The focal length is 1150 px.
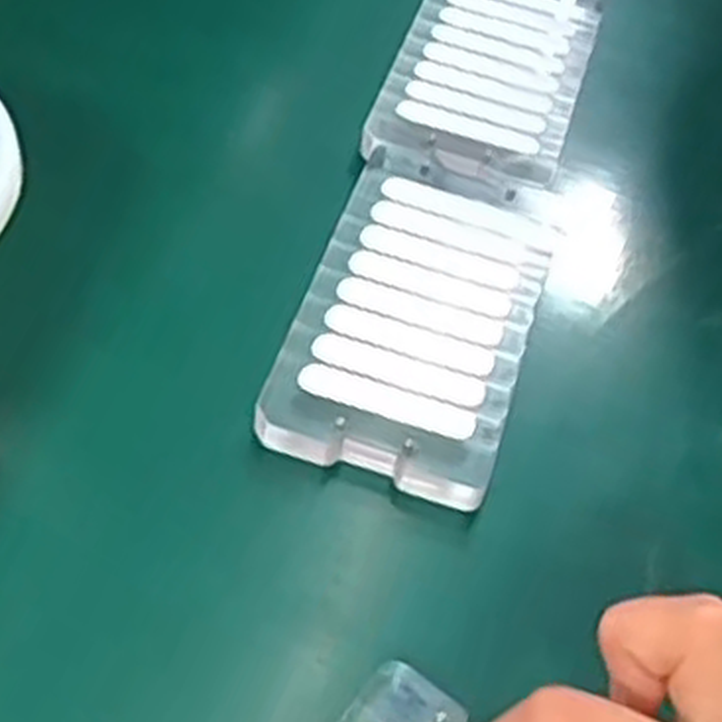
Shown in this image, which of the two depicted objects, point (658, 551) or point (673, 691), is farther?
point (658, 551)

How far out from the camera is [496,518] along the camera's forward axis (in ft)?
1.05

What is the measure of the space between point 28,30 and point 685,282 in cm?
25.9

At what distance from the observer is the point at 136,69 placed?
1.431 ft

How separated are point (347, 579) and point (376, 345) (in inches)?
2.80

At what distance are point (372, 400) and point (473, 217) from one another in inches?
3.29

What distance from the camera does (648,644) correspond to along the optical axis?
0.729 ft

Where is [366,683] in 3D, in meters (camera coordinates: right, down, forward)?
(0.002, 0.080, 0.285)

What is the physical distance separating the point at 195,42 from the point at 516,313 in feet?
0.59

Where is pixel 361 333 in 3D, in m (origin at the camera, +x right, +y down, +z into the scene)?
(0.000, -0.008, 0.343)

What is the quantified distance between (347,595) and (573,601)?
6.0 centimetres

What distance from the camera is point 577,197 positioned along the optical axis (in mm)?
385

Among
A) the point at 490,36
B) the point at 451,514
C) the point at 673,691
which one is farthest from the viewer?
the point at 490,36

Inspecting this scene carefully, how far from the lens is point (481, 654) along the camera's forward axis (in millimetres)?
293

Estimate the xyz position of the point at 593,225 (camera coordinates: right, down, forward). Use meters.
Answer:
(0.078, -0.045, 0.382)

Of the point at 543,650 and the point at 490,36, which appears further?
the point at 490,36

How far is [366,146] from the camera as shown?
400mm

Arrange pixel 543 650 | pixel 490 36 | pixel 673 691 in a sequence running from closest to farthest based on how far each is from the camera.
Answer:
pixel 673 691 → pixel 543 650 → pixel 490 36

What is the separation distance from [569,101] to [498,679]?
8.63 inches

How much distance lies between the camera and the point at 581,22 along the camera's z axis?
44.4cm

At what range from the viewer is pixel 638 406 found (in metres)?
0.35

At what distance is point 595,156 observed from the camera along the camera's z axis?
401 millimetres

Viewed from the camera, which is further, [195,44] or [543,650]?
[195,44]
